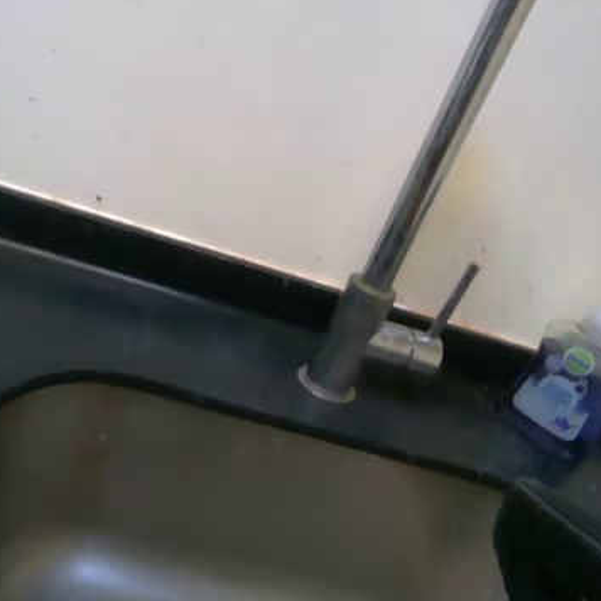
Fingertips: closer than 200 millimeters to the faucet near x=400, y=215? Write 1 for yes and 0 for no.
0
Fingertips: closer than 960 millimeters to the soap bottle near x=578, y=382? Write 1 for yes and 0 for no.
1
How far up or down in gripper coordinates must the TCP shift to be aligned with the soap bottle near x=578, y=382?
down by 177 millimeters
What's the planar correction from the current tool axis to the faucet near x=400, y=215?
right by 107 millimeters, down by 43 millimeters
